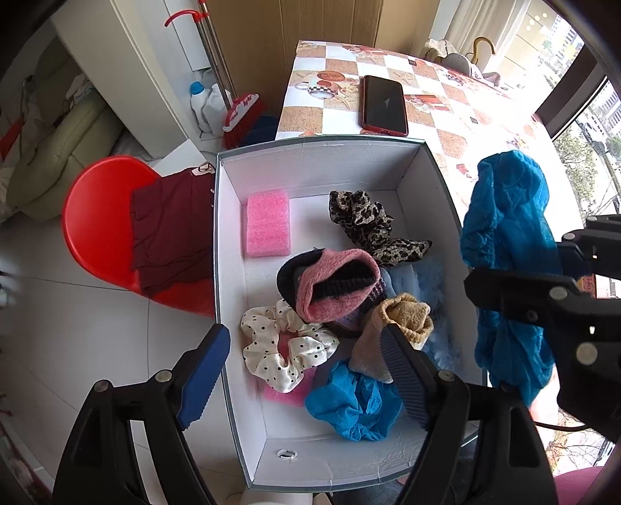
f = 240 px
Would shifting the dark phone a little to the left in the picture bring it closer to the pink sponge there?
A: no B: yes
Answer: B
In standard image coordinates, where y grows downward, which of the dark phone or the pink knit hat has the larger y value?
A: the dark phone B: the pink knit hat
Answer: B
Starting your eye at the dark phone in the image and moving it to the pink sponge, does your gaze move right or left?
A: right B: left
Answer: B
With only the camera's flash as light, would the pink sponge receive more flash light than the pink knit hat?
A: no B: yes
Answer: A
